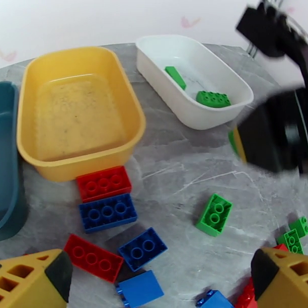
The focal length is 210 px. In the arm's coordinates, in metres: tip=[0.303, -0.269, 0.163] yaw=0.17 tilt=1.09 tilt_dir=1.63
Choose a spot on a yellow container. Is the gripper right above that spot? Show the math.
Yellow container: pixel (80, 109)
Spot straight below the gripper: (136, 274)
Gap right in the picture ≈ -0.108 m
Gap up in the picture ≈ 0.241 m
Picture right, in the arm's axes = (cos(yaw), sin(yaw)) = (cos(0.17), sin(0.17)) = (0.986, 0.169)
Picture up, in the arm's axes = (-sin(yaw), cos(yaw)) = (-0.169, 0.986)
Move = gap right * picture right + gap up * picture up = -0.108 * (0.986, 0.169) + 0.241 * (-0.169, 0.986) = (-0.147, 0.219) m
Goal = tip + move = (0.303, -0.269) + (-0.147, 0.219) = (0.156, -0.050) m
Distance to move = sqrt((-0.147)^2 + 0.219^2) = 0.264 m
Lined up (within 0.02 m)? 0.264 >= 0.02, so no
